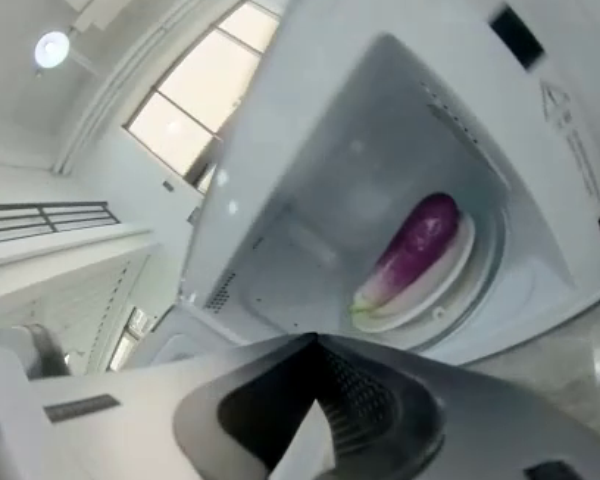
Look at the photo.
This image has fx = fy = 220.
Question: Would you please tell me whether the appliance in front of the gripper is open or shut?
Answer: It is open.

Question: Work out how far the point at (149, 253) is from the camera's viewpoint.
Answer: 127.8 in

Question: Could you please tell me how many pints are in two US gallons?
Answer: There are 16 US pints in two US gallons.

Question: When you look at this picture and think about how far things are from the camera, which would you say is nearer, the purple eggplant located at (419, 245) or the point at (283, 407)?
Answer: the point at (283, 407)

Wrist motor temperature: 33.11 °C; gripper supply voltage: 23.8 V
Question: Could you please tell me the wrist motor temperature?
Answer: The wrist motor temperature is 33.11 °C.

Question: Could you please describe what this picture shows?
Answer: A gripper's camera looks into an open microwave where a purple eggplant rests on a white plate, with a bright room and a window in the background.

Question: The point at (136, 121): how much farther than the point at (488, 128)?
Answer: 118.0 in

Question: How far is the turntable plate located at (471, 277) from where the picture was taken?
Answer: 6.5 in

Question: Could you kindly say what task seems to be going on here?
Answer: The gripper seems to be placing food into a microwave or taking it out.

